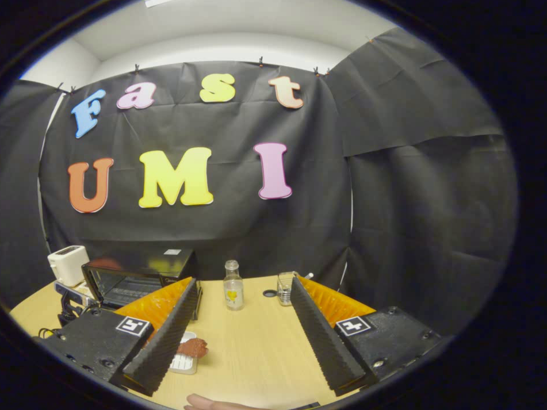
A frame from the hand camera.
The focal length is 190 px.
### Would pixel 381,155 be farther from the viewpoint than pixel 119,282? (yes/no)
yes

### Please estimate how far pixel 251,112 lies from the oven at 142,276. Roughly is fine.
around 92 centimeters

### Work out how far pixel 201,99 is from pixel 228,145. Roughly is fine.
around 36 centimeters

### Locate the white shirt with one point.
not found

